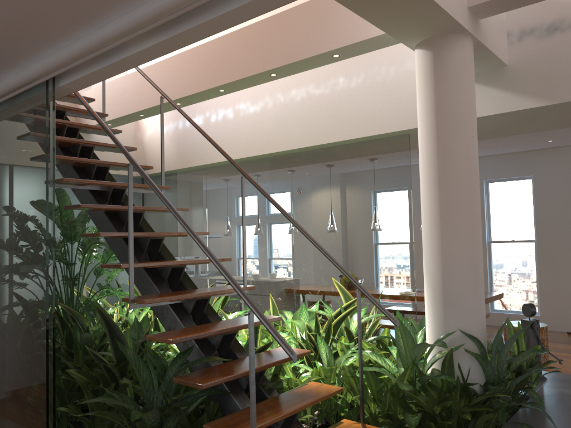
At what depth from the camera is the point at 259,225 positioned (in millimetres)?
4902

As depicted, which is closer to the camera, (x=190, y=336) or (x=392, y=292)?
(x=190, y=336)

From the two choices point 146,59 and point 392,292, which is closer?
point 146,59

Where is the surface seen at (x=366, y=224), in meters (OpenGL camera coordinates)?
(0.67, -0.09, -4.14)

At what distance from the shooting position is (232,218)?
5.15m

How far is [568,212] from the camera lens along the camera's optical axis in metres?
7.24

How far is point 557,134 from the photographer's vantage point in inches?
212

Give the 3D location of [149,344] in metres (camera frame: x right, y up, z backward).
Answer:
(-0.88, -0.85, -3.21)

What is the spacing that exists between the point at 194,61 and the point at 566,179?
19.2ft

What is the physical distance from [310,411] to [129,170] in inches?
66.2

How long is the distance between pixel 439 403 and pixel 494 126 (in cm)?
220

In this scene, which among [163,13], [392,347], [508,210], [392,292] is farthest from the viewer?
[508,210]

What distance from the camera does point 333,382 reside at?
2813mm

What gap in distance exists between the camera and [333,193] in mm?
4351

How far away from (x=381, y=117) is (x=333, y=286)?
1.50 metres

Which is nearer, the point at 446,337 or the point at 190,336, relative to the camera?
the point at 190,336

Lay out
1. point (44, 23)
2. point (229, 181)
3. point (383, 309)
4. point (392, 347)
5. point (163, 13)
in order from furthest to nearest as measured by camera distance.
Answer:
point (229, 181) → point (392, 347) → point (383, 309) → point (44, 23) → point (163, 13)

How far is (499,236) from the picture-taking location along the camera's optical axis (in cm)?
796

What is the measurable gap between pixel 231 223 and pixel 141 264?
2.60m

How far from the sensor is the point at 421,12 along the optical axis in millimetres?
2481

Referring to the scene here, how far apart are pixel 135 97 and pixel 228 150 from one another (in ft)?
3.34

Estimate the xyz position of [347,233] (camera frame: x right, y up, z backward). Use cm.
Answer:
(53, -17, -425)

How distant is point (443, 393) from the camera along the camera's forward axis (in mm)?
2510
